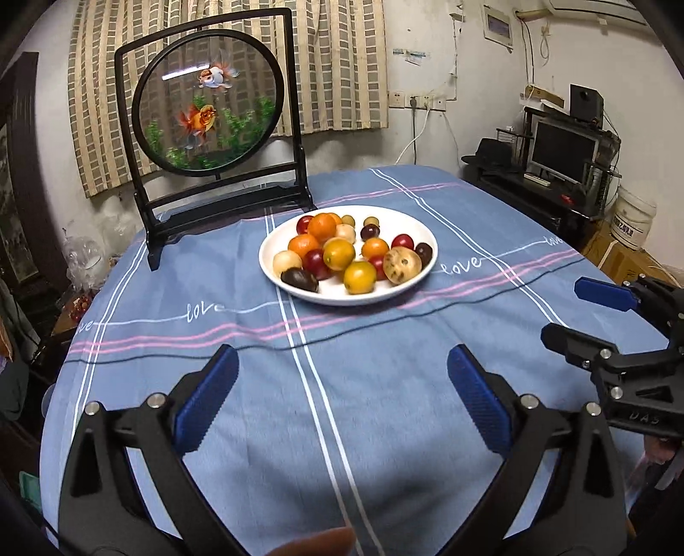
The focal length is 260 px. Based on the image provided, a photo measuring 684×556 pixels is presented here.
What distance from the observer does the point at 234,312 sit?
0.310 metres

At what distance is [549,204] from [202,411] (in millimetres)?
1248

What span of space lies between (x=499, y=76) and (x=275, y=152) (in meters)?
1.396

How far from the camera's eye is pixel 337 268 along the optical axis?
12.34 inches

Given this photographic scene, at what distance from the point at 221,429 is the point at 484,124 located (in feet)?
5.659

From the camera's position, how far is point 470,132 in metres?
1.221

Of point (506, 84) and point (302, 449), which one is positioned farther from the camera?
point (506, 84)

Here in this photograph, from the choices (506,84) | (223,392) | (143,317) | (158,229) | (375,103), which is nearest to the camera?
(223,392)

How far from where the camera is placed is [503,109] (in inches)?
46.05

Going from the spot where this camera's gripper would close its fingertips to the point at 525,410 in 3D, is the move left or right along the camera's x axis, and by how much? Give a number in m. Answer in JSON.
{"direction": "right", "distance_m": 0.057}

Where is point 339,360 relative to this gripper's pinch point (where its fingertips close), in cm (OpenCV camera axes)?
(-0.2, 5.5, 12.4)

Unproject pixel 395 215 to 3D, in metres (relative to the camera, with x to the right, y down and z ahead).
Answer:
(0.093, -0.097, 0.442)

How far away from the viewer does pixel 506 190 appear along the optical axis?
1041 millimetres

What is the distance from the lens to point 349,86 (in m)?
0.845

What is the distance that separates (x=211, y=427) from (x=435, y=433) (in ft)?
0.650

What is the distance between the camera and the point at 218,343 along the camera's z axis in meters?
0.267

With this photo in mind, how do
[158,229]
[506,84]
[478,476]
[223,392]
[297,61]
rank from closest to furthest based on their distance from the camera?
[223,392], [478,476], [158,229], [297,61], [506,84]

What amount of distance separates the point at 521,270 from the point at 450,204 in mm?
236

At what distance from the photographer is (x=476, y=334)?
0.851 ft

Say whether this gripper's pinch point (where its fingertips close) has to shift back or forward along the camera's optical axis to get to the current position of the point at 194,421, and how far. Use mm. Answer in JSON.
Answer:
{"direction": "back", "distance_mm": 65}

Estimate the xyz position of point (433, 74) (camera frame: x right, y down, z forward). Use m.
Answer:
(0.465, -1.000, 1.001)

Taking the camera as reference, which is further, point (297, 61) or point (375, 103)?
point (375, 103)

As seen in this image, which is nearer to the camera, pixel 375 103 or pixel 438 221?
pixel 438 221

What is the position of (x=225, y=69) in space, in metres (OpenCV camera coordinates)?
(-0.212, -0.369, 0.340)

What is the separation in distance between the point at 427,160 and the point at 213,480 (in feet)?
4.774

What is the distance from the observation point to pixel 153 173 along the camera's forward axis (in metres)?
0.891

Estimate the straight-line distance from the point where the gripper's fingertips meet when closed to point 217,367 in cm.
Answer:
6.3
